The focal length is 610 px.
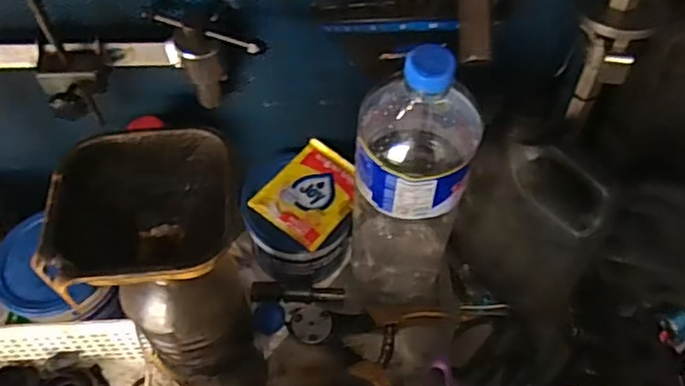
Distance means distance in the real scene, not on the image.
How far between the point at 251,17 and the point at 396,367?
348 mm

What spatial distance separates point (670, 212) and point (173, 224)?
0.38 metres

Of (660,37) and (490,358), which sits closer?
(660,37)

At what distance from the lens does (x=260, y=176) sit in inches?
23.02

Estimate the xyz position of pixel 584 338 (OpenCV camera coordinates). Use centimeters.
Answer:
(22.9, 13.8, 57.9)

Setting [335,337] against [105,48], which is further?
[335,337]

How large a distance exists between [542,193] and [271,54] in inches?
10.06

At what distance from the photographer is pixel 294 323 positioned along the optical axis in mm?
597

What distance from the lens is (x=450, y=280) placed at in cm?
61.7

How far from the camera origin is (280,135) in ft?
1.90

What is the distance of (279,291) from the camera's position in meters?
0.60

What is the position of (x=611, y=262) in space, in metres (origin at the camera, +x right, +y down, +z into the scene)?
(0.241, 0.062, 0.549)

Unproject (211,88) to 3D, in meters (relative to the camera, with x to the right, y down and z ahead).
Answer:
(-0.106, -0.086, 0.500)

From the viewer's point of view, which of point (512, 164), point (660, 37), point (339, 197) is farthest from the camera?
point (339, 197)

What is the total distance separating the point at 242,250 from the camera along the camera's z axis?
63.1 cm

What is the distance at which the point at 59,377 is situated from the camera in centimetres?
54.8

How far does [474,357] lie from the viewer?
0.59 metres

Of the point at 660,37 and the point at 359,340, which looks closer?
the point at 660,37

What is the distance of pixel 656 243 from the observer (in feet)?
1.63

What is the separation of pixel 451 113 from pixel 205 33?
0.19 meters

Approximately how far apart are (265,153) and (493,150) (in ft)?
0.69

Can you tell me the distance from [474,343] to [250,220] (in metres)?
0.25

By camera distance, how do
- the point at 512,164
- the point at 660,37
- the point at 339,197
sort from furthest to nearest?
the point at 339,197 → the point at 512,164 → the point at 660,37
